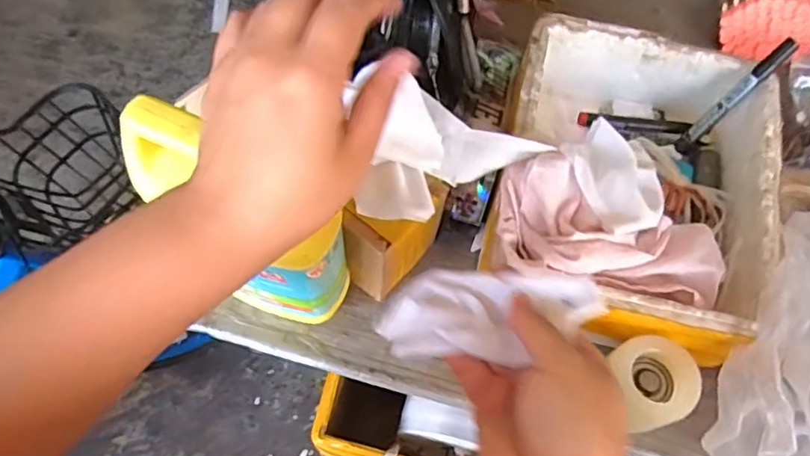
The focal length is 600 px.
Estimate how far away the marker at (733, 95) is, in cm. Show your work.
Edges: (677, 151), (795, 41)
Actual size across the view ≈ 15.1 cm
Size in the image = √((795 - 677)² + (151 - 41)²) = 161 px
Depth = focal length · actual size / size in the image = 600 · 15.1 / 161 = 56.3 cm
